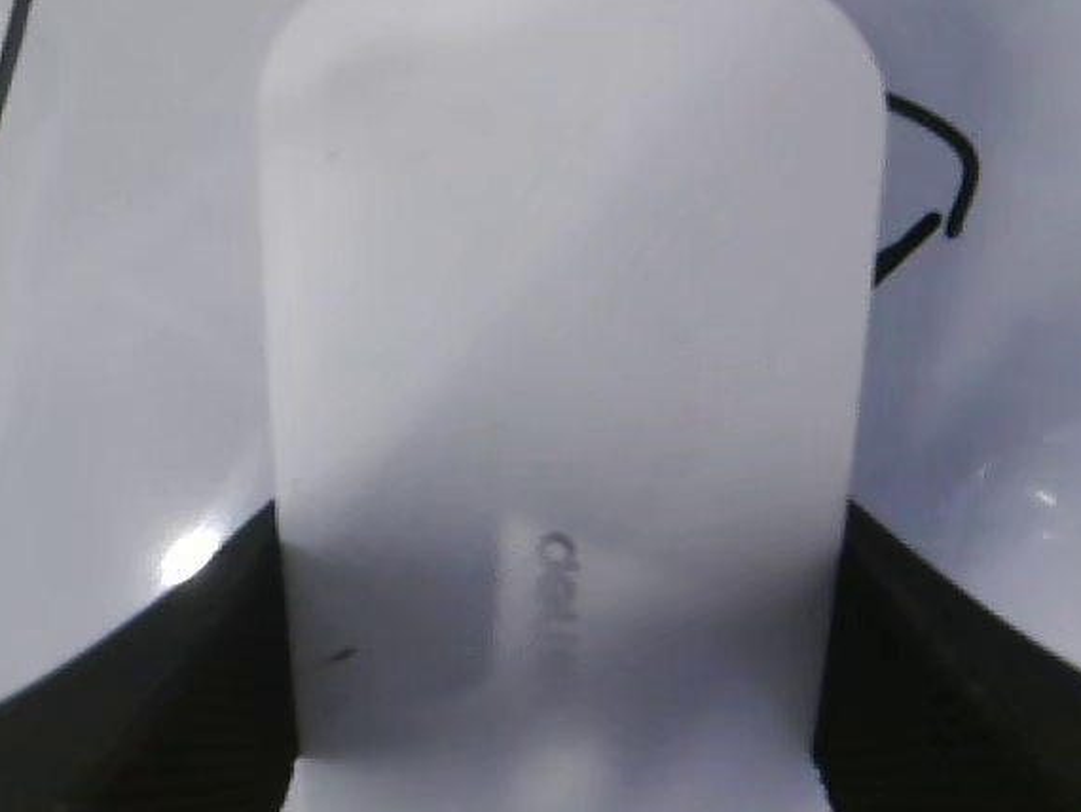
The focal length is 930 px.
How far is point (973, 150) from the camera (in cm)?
13.5
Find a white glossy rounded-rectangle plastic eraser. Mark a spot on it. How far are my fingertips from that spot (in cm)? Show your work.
Where the fingertips would meet: at (553, 548), depth ~ 12.1 cm
White glossy rounded-rectangle plastic eraser: at (571, 196), depth ~ 8.7 cm
Forward = object depth - fingertip depth = 8.7 - 12.1 = -3.4 cm
Right of the fingertips ~ 0.2 cm
Down from the fingertips ~ -4.0 cm
Distance = sqrt(forward**2 + right**2 + down**2) = sqrt((-3.4)**2 + 0.2**2 + (-4.0)**2) = 5.3 cm
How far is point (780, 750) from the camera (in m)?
0.11
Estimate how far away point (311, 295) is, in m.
0.09
